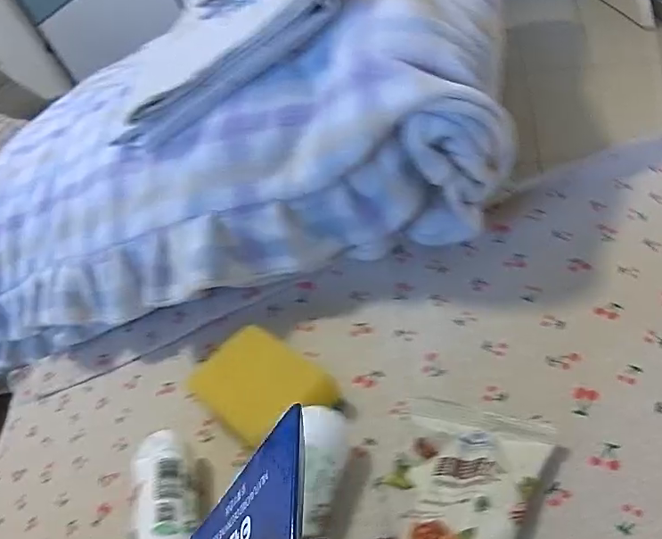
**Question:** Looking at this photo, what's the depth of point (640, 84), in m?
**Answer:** Roughly 1.303 meters

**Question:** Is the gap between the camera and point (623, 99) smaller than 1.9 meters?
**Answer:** Yes

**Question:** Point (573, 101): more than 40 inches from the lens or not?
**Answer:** Yes

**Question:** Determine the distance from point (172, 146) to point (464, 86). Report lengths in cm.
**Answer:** Roughly 21.0 centimeters

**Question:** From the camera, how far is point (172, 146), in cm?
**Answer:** Roughly 38.4 centimeters

